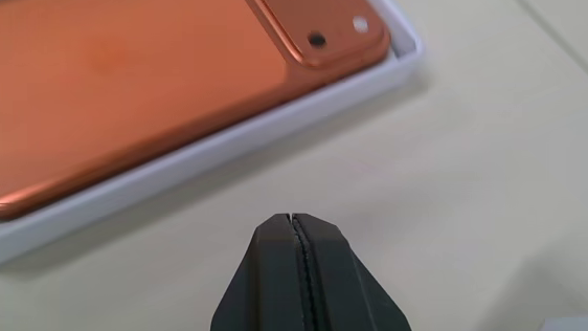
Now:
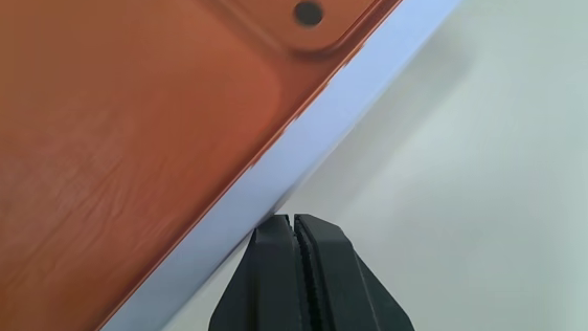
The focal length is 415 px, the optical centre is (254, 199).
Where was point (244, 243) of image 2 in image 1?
moved
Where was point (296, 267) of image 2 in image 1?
on the gripper
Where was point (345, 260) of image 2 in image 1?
on the gripper
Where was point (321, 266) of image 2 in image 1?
on the gripper
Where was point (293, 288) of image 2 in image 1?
on the gripper
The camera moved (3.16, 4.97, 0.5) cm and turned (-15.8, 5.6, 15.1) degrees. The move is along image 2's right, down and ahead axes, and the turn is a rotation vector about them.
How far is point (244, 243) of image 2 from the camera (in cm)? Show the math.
Match in image 1: it moved, so can't triangulate
Estimated depth: about 8.8 cm
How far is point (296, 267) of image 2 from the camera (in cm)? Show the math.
Match in image 1: it moves with the camera, so can't triangulate
Estimated depth: about 7.4 cm
